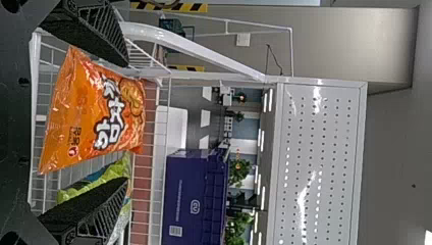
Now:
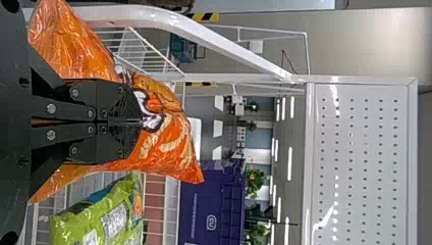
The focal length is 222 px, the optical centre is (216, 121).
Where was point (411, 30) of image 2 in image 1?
[388, 30]
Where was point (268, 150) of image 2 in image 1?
[254, 141]
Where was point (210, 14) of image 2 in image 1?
[199, 5]
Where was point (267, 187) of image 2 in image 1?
[252, 176]
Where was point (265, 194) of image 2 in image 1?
[250, 183]
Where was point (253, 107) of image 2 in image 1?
[240, 98]
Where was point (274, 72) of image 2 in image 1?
[248, 74]
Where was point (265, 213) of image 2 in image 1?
[249, 201]
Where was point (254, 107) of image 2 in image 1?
[241, 98]
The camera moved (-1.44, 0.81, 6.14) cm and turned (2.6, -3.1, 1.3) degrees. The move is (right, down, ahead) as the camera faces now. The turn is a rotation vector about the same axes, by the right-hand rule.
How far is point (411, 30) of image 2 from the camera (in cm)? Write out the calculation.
Same point in image 1: (388, 30)
Lens distortion: small
Without the rotation = (388, 30) rotated by (-2.6, 3.1, -1.3) degrees = (403, 34)
Parallax in x = 403 - 411 = -8 px, too small to triangulate
Depth ≈ 182.6 cm
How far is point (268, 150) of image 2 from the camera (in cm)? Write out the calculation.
Same point in image 1: (254, 141)
Lens distortion: small
Without the rotation = (254, 141) rotated by (-2.6, 3.1, -1.3) degrees = (267, 150)
Parallax in x = 267 - 268 = -1 px, too small to triangulate
Depth ≈ 712.6 cm
